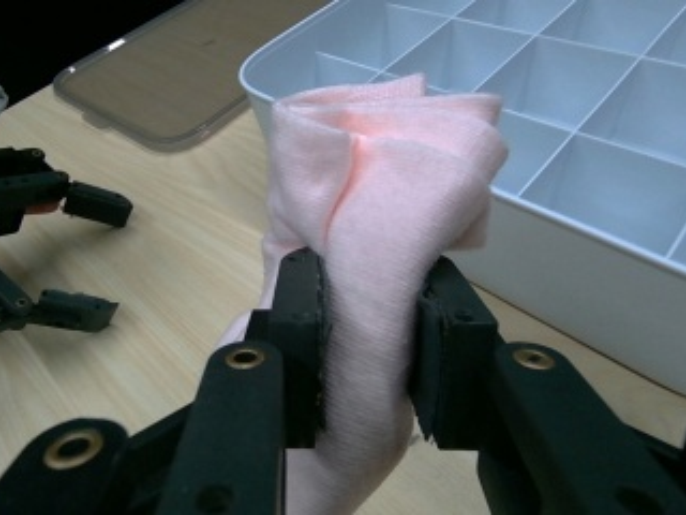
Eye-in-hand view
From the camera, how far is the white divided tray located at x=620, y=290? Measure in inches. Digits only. 6.9
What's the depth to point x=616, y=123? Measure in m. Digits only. 0.298
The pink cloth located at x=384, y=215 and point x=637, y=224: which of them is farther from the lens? point x=637, y=224
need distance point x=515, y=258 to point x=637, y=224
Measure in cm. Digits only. 8.7
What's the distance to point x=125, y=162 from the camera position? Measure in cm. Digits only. 37.2
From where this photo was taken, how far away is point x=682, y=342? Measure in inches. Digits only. 6.9
